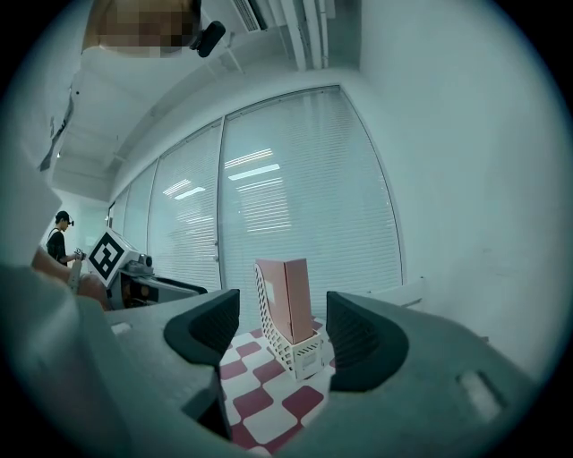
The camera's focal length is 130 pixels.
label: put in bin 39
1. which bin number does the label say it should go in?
bin 39
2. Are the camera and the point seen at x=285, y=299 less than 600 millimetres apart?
Yes
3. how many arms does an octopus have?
eight arms
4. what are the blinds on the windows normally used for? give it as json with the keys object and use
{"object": "blinds", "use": "blocking or controlling light and giving privacy"}
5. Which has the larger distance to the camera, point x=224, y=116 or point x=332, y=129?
Point x=224, y=116.
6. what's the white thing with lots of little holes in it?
it's a white perforated holder, like a small basket or file rack.
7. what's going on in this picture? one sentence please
a gripper's two dark jaws are on either side of a pink box standing in a white perforated holder on a checkered surface, with big windows with blinds behind and a person off to the left.
